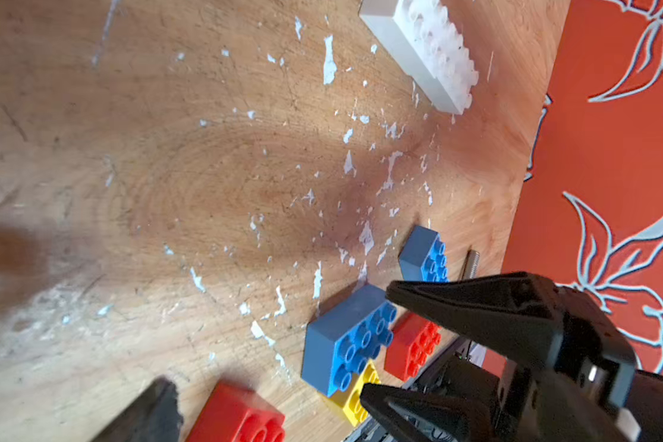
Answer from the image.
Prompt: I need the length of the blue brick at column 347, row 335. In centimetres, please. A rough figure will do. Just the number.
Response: 6

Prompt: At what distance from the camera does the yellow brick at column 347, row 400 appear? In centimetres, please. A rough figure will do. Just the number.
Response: 23

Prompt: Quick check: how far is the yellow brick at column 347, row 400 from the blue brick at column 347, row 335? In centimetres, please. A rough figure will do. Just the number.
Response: 5

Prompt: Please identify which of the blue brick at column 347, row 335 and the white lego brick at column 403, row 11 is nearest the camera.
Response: white lego brick

